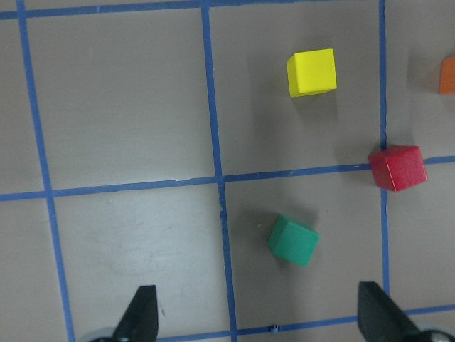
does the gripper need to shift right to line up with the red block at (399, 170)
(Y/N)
Y

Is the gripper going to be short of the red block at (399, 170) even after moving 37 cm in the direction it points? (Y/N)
N

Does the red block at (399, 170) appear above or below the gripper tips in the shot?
above

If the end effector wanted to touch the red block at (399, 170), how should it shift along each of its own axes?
20.9 cm right; 2.8 cm up; 28.1 cm forward

